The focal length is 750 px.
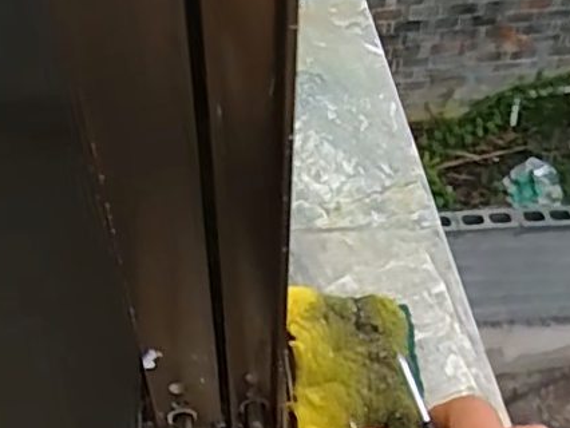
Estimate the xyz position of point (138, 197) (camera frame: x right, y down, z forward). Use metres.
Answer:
(-0.158, -0.018, 0.797)

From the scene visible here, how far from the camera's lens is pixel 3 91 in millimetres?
1757

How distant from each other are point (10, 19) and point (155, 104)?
1.04 m

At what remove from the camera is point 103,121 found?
2.479ft

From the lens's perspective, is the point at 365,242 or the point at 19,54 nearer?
the point at 365,242

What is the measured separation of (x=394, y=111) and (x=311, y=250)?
0.14 meters

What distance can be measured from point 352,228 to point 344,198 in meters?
0.02

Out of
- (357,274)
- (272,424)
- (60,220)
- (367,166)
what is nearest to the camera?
(272,424)

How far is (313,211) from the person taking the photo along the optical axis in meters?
0.47

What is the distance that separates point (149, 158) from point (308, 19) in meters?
0.26

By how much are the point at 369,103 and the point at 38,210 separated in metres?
1.31

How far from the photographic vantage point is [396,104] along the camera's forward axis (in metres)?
0.54

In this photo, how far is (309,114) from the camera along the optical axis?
0.52 m

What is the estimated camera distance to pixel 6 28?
1615mm

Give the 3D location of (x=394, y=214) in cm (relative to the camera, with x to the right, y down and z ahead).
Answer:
(6.7, 0.0, 47.3)

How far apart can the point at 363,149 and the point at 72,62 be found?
137.5 cm

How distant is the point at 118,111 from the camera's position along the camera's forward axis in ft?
2.43

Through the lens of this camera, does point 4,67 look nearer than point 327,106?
No

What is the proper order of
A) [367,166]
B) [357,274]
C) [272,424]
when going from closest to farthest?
1. [272,424]
2. [357,274]
3. [367,166]

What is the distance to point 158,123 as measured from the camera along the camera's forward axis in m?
0.74

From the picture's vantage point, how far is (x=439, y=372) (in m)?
0.40

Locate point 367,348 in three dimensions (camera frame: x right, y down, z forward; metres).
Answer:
(0.042, 0.068, 0.395)
